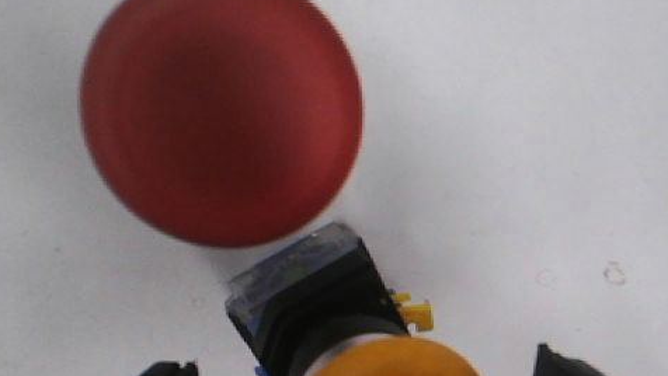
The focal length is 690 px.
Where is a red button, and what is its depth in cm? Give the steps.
Position in the image: (221, 103)
Endpoints: (82, 106), (361, 106)
Size in pixels = 361 - 82 = 279 px
Physical size ≈ 3.8 cm
Depth = focal length × physical size / size in pixels = 690 × 3.8 / 279 = 9.4 cm
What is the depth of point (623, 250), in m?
0.211
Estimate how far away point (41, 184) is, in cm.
15.9
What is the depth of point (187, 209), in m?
0.095
